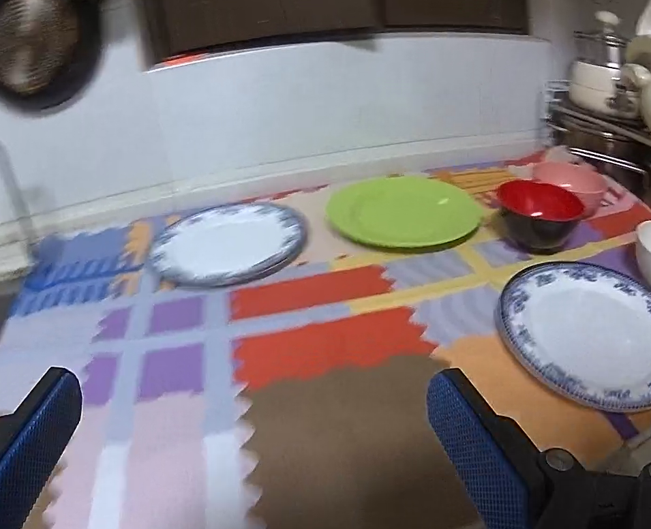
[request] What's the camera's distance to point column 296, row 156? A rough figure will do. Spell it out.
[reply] Sixty-eight centimetres
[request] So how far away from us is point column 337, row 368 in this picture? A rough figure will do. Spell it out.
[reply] Thirty-six centimetres
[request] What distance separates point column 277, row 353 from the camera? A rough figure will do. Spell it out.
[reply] Thirty-eight centimetres
